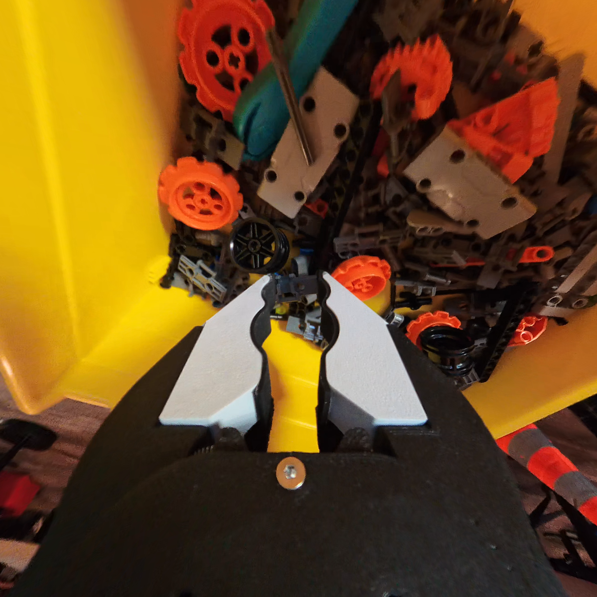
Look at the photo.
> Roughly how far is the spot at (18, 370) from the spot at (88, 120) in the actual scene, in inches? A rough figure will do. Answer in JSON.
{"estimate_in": 4}
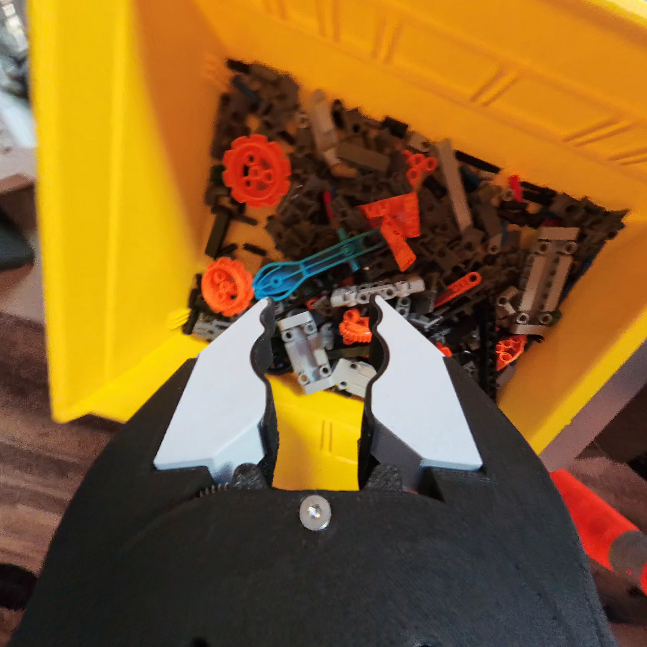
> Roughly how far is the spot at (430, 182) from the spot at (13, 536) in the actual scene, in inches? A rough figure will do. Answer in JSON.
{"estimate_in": 107}
